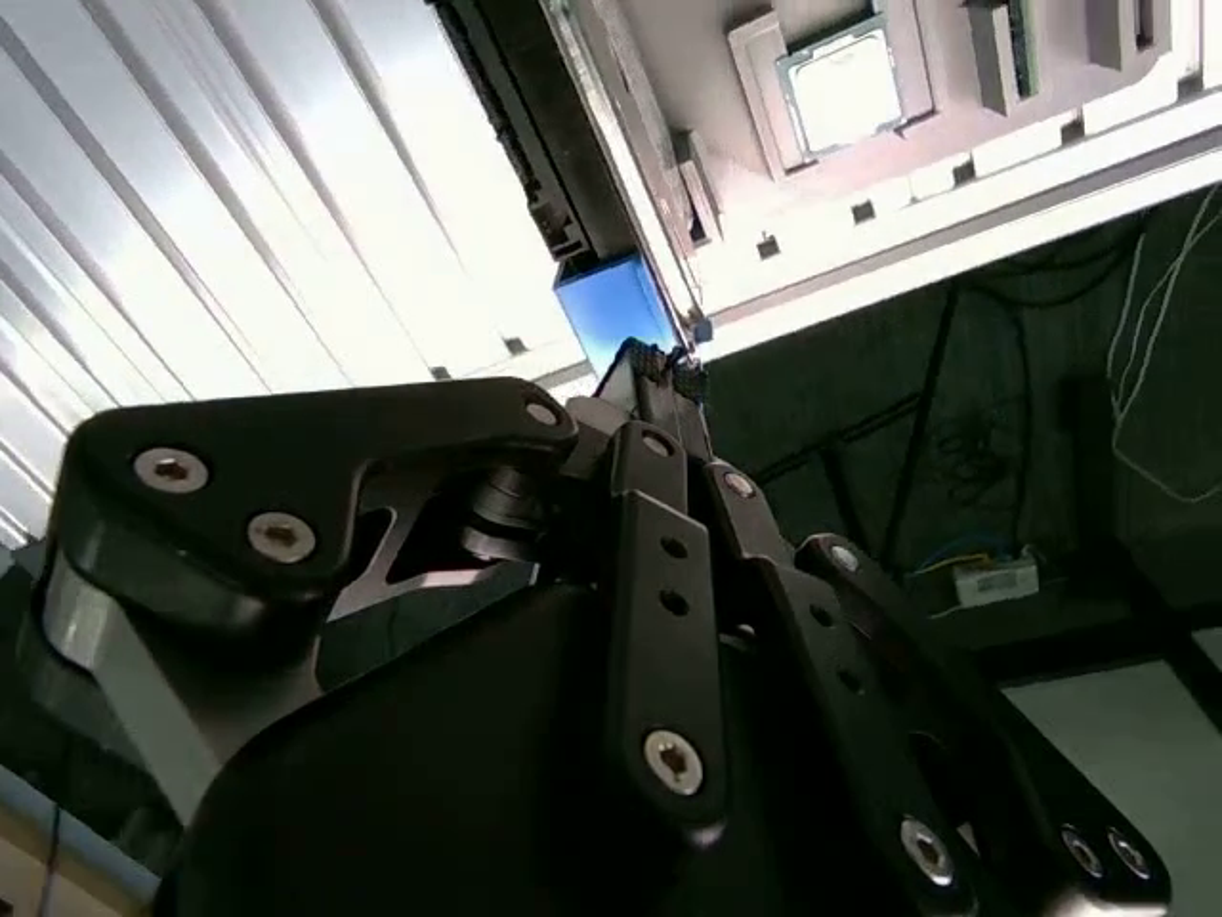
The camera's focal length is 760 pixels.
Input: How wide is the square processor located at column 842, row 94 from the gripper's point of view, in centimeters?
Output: 3.6 centimeters
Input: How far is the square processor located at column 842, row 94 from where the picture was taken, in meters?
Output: 0.261 meters
